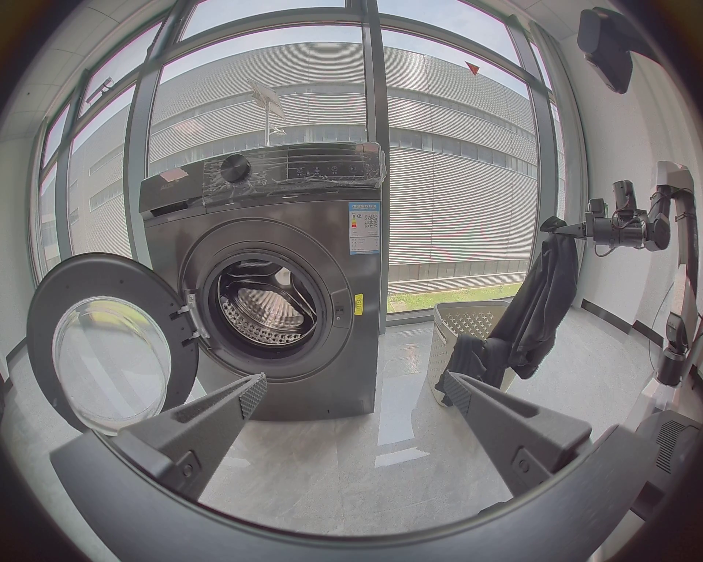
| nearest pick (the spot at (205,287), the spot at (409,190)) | spot at (205,287) |
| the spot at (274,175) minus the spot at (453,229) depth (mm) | -778 |
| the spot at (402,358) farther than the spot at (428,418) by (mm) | 326 |
